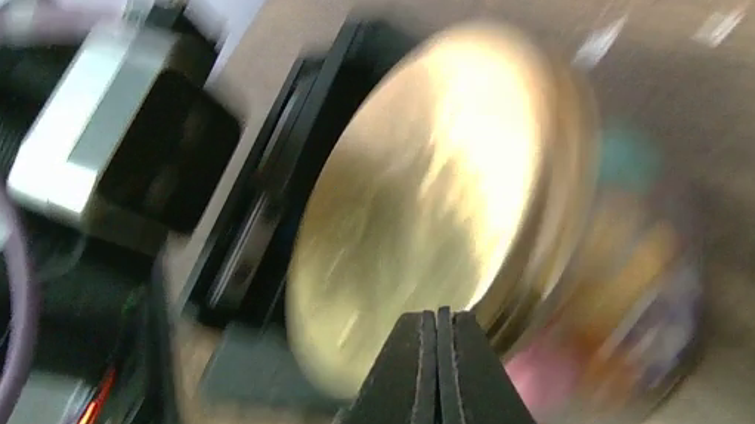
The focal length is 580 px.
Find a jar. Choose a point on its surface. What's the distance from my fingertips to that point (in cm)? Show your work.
Where the fingertips would meet: at (435, 346), depth ≈ 9.5 cm
Jar: at (476, 189), depth ≈ 10.7 cm
Ahead = object depth − fingertip depth = 10.7 − 9.5 = 1.2 cm
Right of the fingertips ≈ 0.8 cm
Down from the fingertips ≈ -2.5 cm
Straight-line distance = √(ahead² + right² + down²) = √(1.2² + 0.8² + (-2.5)²) = 2.9 cm
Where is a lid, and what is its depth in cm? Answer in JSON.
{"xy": [426, 206], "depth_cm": 11.5}
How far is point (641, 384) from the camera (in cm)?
12.7
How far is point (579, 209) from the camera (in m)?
0.103
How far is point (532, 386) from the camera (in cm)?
11.9
